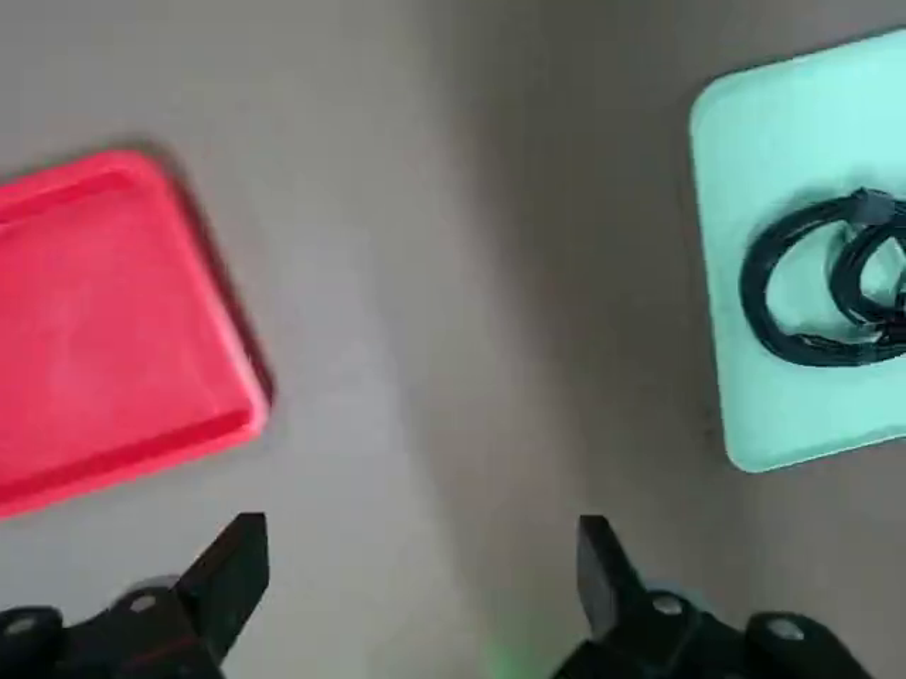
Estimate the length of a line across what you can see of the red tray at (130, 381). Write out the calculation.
Actual size: about 26.2 cm
Opposite edges: (45, 172), (138, 475)
Size in the image = sqrt((138 - 45)^2 + (475 - 172)^2) = 317 px
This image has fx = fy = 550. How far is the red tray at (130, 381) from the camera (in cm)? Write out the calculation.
Depth = focal length * actual size / size in the image = 550 * 26.2 / 317 = 45.5 cm
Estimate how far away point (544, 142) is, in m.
0.453
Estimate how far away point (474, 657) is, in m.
0.607
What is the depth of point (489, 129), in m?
0.447
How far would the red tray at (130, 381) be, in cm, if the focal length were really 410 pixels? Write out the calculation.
Depth = focal length * actual size / size in the image = 410 * 26.2 / 317 = 33.9 cm
